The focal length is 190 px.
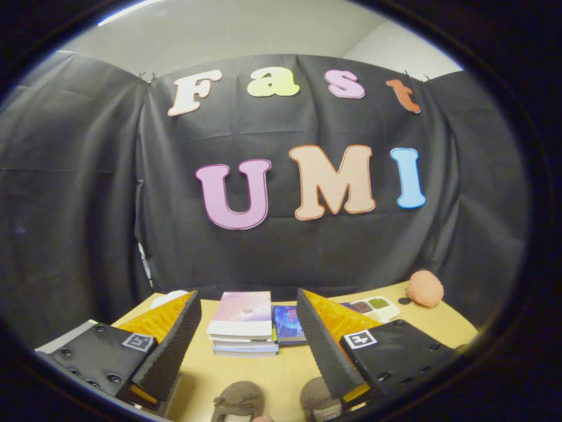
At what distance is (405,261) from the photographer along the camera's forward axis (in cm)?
73.5

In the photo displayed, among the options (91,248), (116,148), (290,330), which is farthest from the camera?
(116,148)

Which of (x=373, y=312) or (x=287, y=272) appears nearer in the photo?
(x=373, y=312)

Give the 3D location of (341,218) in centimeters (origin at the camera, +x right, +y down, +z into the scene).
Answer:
(24.5, 3.5, 75.4)

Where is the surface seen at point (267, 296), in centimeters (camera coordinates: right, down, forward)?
(-3.3, 30.0, 53.3)

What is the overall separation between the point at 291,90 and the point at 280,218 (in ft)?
2.176

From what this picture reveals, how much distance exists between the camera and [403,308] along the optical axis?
1.579ft

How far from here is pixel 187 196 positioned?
0.745m

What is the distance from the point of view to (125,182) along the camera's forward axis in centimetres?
62.7

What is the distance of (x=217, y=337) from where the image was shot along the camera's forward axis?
337mm

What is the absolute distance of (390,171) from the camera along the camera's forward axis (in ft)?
2.473

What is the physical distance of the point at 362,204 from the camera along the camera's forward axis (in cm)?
74.8

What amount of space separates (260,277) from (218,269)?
0.617 feet

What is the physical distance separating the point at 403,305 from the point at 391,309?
0.067 metres

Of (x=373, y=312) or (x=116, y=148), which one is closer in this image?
(x=373, y=312)

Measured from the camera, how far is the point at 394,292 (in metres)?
0.617

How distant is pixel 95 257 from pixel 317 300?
80.7cm

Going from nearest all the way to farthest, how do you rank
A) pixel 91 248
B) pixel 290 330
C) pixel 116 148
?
pixel 290 330 < pixel 91 248 < pixel 116 148

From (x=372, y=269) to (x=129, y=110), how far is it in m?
1.436

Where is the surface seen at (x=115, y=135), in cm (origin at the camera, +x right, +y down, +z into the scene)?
(-69.9, -40.2, 53.9)

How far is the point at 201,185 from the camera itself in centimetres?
74.5

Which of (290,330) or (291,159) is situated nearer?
(290,330)

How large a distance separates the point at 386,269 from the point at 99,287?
1232 mm
